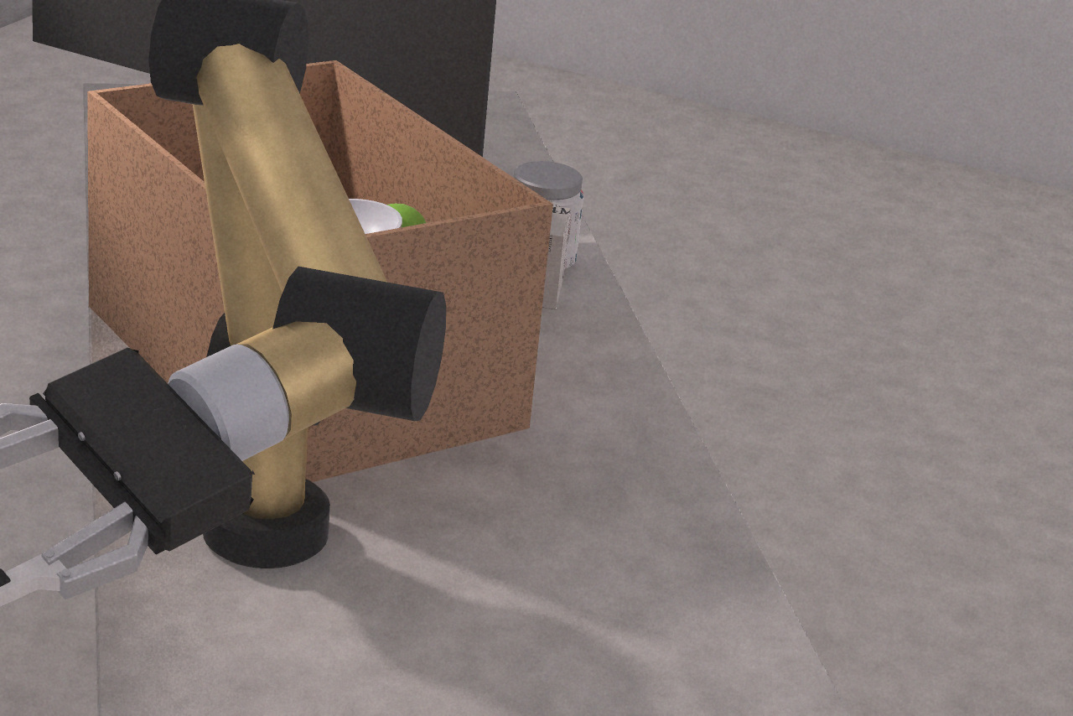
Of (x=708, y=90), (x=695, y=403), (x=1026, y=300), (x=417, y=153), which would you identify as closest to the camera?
(x=417, y=153)

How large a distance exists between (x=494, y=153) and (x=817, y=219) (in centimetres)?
231.9

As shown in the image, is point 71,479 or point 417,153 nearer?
point 417,153

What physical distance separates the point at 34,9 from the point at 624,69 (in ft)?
10.142

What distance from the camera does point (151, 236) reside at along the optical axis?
1834 millimetres

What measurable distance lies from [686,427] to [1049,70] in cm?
325.7

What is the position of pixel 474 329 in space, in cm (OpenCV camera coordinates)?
(-5.3, -2.5, 177.3)

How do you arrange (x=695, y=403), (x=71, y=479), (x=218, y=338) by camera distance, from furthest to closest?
(x=695, y=403), (x=71, y=479), (x=218, y=338)

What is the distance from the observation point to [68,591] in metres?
1.033

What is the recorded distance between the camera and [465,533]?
1694 mm

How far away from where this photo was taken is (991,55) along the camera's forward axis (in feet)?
16.140

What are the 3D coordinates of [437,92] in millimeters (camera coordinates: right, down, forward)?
(-104, -278, 2164)

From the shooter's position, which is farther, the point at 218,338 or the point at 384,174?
the point at 384,174

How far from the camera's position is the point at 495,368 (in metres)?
1.806

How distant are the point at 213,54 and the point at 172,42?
2.9 cm

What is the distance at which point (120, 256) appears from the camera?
190.4cm

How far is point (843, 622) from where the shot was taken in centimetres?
321.9

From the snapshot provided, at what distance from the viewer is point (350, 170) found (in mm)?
2038

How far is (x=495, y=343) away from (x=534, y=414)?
0.118 metres

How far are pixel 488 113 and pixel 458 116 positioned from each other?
0.404m

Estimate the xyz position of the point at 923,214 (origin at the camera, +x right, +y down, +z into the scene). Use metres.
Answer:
(0.889, -0.330, 4.747)

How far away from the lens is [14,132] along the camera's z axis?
184.02 inches

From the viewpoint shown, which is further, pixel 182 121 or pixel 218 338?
pixel 182 121
